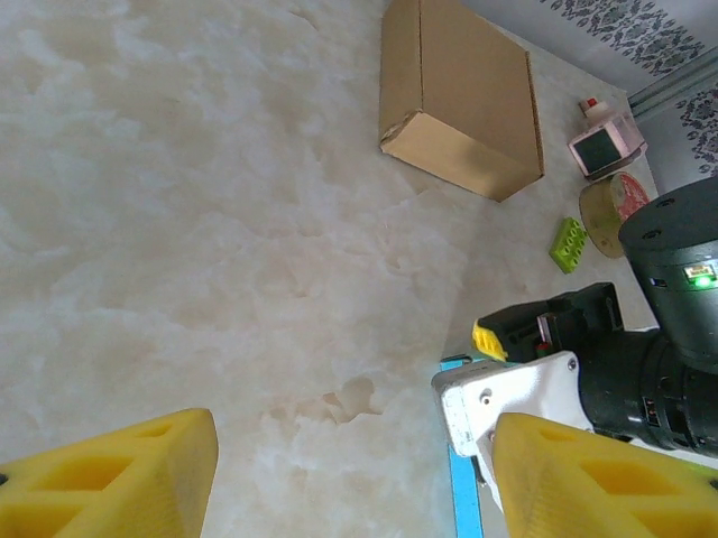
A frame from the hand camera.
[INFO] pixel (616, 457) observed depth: 7.1 cm.
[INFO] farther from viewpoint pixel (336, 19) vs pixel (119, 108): Pixel (336, 19).
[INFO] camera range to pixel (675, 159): 72.0 cm.
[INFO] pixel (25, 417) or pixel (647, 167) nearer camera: Pixel (25, 417).
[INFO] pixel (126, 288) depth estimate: 23.6 cm.
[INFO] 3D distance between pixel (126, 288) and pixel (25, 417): 7.4 cm.
